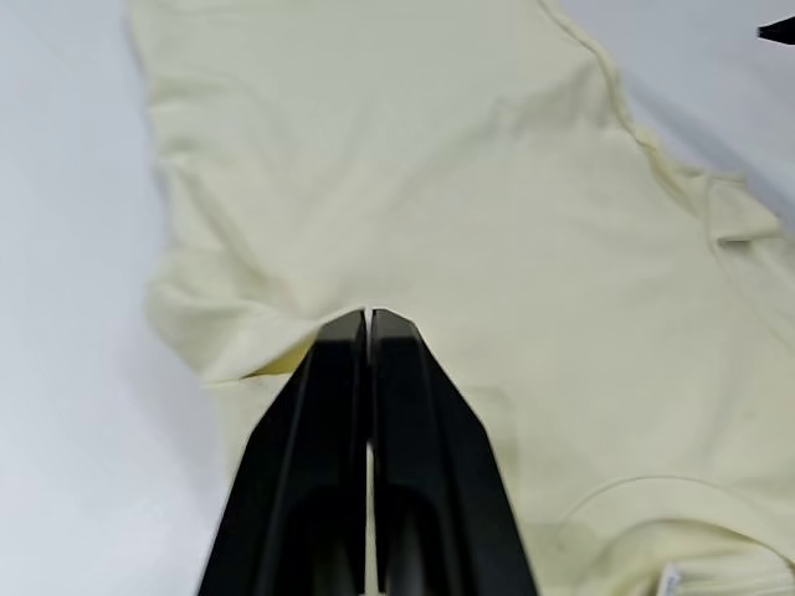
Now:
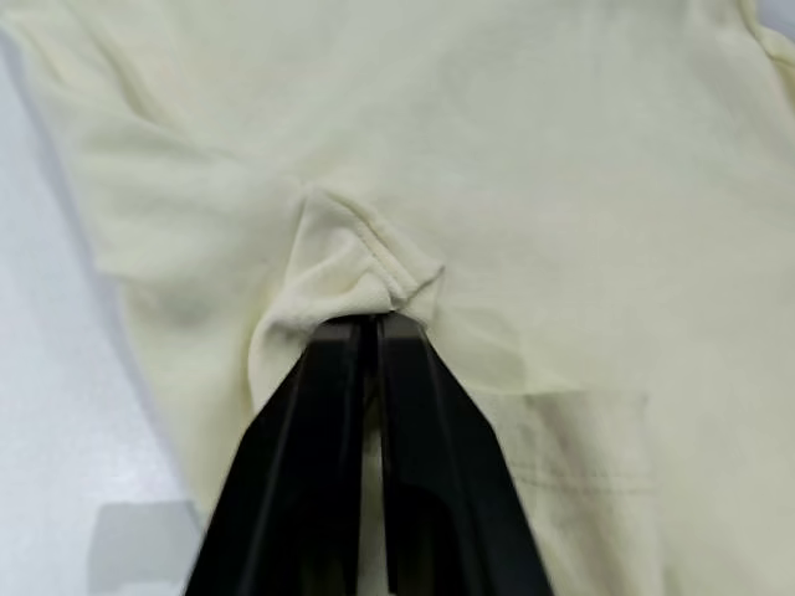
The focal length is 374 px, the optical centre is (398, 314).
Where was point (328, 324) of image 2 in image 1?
on the gripper
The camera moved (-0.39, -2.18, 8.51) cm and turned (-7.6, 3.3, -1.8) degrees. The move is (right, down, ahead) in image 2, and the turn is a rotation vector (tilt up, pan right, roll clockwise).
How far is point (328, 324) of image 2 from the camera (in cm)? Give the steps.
Match in image 1: it moves with the camera, so can't triangulate
Estimated depth ~ 8.0 cm
